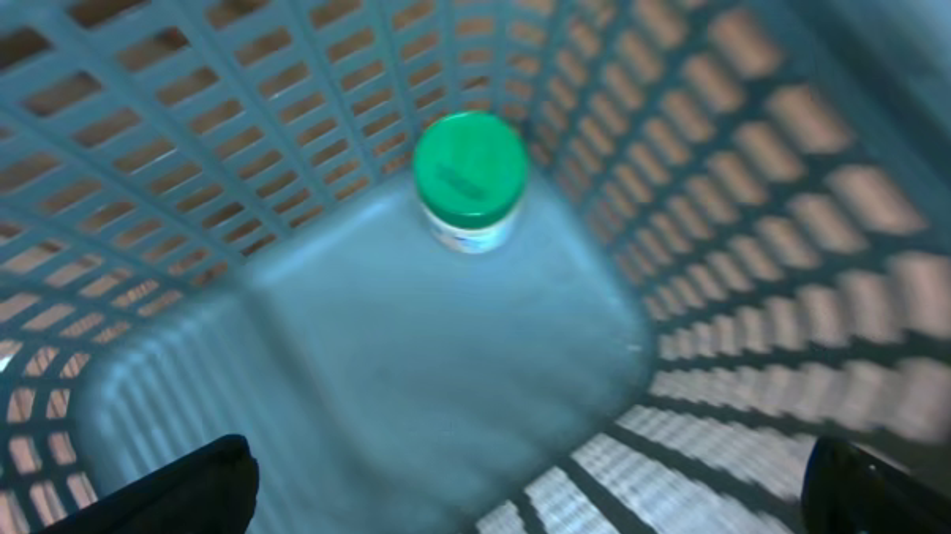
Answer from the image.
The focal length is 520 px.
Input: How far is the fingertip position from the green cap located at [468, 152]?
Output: around 9.2 inches
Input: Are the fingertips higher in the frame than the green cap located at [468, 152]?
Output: no
